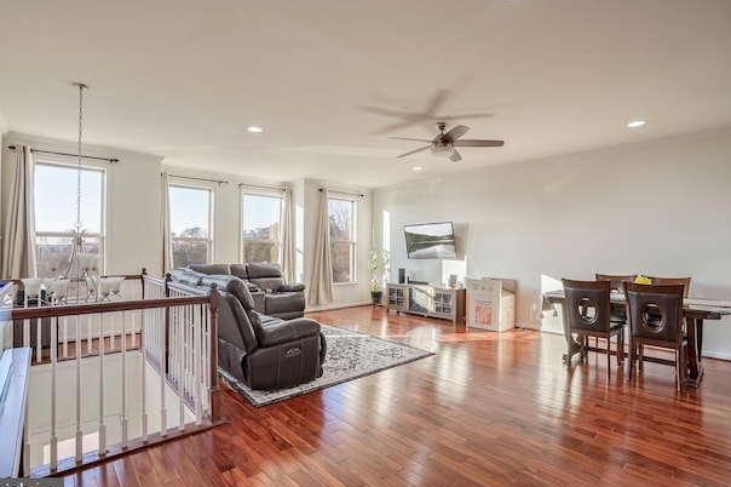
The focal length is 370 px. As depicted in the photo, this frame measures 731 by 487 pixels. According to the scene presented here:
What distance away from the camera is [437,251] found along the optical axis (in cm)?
734

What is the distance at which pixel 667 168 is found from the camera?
4860 mm

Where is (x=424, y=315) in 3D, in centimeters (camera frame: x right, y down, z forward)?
(116, 142, 725)

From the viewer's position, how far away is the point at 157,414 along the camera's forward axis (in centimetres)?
412

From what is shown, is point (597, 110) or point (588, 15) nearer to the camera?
point (588, 15)

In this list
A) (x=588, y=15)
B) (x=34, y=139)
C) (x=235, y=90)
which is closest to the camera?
(x=588, y=15)

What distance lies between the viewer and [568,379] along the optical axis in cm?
375

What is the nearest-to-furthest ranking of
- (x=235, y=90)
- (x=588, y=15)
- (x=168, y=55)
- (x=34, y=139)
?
(x=588, y=15)
(x=168, y=55)
(x=235, y=90)
(x=34, y=139)

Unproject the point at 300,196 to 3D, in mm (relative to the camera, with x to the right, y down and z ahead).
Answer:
(-1331, -958, 7657)

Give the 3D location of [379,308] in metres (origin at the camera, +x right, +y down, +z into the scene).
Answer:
(0.32, 1.44, 8.19)

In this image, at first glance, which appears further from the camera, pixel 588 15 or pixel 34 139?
pixel 34 139

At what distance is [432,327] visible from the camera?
6.27m

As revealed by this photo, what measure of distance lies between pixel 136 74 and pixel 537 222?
5.68 meters

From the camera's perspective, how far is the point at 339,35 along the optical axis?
2.56 m

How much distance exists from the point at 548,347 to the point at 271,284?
4695mm

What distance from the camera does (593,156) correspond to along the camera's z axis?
17.9 ft

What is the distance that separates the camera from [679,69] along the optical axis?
9.72ft

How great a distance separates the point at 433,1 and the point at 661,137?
432 cm

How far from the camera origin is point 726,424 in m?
2.79

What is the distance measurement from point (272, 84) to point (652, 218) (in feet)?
16.7

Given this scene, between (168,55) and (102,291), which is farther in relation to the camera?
(102,291)

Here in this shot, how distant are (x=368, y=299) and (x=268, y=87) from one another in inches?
243

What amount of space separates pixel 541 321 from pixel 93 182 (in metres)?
7.23
